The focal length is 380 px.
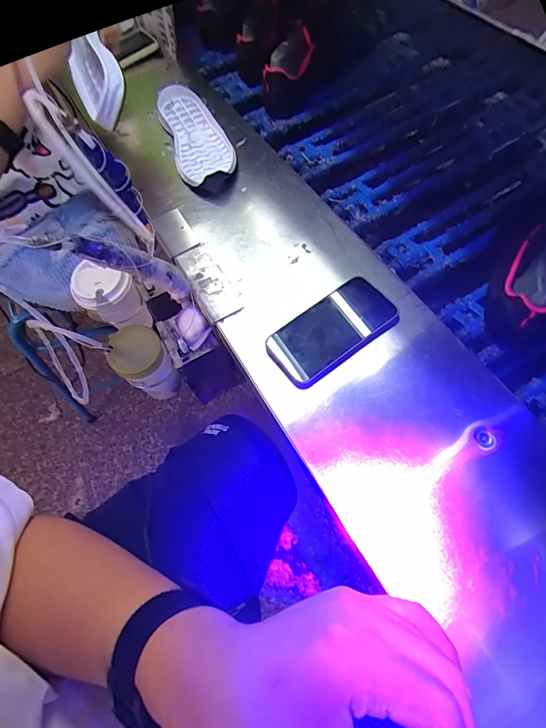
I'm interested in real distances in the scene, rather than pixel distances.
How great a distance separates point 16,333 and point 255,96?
0.790 meters

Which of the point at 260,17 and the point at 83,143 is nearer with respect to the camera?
the point at 83,143

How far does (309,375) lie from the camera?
0.450m

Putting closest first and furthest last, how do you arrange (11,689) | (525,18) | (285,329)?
(11,689), (285,329), (525,18)

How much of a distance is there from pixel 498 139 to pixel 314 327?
0.545 meters

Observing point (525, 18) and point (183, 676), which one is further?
point (525, 18)

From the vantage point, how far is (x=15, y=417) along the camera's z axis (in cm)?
136.9

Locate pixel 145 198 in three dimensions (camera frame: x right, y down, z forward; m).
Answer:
(-0.213, -0.276, 0.631)

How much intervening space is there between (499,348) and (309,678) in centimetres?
47.0

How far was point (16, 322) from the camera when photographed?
89.8cm

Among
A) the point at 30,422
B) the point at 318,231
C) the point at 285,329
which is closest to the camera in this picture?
the point at 285,329

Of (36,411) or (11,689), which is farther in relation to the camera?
(36,411)

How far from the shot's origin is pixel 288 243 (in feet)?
1.844

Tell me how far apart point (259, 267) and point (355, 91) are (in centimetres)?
50.4

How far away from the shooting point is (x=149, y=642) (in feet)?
0.683

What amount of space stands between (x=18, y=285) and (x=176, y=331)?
0.397 metres

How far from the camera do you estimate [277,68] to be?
693 mm

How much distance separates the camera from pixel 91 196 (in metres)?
0.706

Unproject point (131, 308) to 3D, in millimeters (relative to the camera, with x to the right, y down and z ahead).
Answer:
(-233, -90, 623)

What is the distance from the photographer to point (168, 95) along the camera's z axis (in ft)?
2.374

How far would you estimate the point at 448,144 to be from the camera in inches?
26.40

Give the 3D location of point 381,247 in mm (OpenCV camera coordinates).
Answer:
(169, -183, 592)

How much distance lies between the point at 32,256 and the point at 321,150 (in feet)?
1.875
